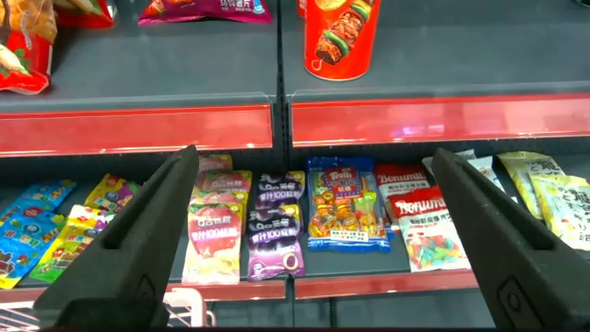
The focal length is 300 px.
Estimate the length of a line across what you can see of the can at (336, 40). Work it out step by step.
Actual size ≈ 6.1 cm
Endpoints: (305, 40), (373, 40)
Size in the image = 373 - 305 = 68 px
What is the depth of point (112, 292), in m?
0.064
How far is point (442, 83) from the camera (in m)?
0.263
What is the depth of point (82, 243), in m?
0.617
